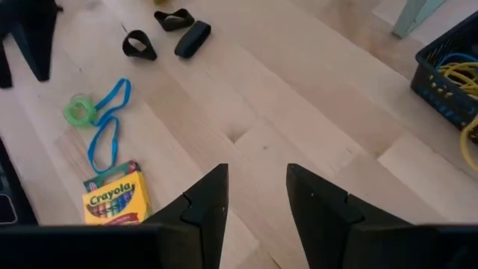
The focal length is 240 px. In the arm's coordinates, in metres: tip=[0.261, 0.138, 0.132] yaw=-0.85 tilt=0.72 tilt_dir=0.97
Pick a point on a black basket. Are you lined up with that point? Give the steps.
Black basket: pixel (437, 90)
Going straight down, the gripper lands at: (278, 198)
Gap right in the image ~ 0.151 m
Gap up in the image ~ 0.093 m
Image right, in the arm's axes = (cos(yaw), sin(yaw)) = (cos(-0.85), sin(-0.85)) = (0.660, -0.751)
Image up, in the arm's axes = (-sin(yaw), cos(yaw)) = (0.751, 0.660)
Move = gap right * image right + gap up * image up = 0.151 * (0.660, -0.751) + 0.093 * (0.751, 0.660) = (0.170, -0.052) m
Target = tip + move = (0.261, 0.138) + (0.170, -0.052) = (0.431, 0.086) m
Distance to move = sqrt(0.170**2 + (-0.052)**2) = 0.178 m
Lined up (within 0.02 m)? 0.178 >= 0.02, so no
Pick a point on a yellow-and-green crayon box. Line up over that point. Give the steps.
Yellow-and-green crayon box: pixel (116, 202)
Going straight down, the gripper lands at: (278, 198)
Gap right in the image ~ -0.175 m
Gap up in the image ~ -0.004 m
Image right, in the arm's axes = (cos(yaw), sin(yaw)) = (cos(-0.85), sin(-0.85)) = (0.660, -0.751)
Image up, in the arm's axes = (-sin(yaw), cos(yaw)) = (0.751, 0.660)
Move = gap right * image right + gap up * image up = -0.175 * (0.660, -0.751) + (-0.004) * (0.751, 0.660) = (-0.119, 0.129) m
Target = tip + move = (0.261, 0.138) + (-0.119, 0.129) = (0.142, 0.267) m
Distance to move = sqrt((-0.119)**2 + 0.129**2) = 0.176 m
Lined up already (within 0.02 m)? 0.176 >= 0.02, so no
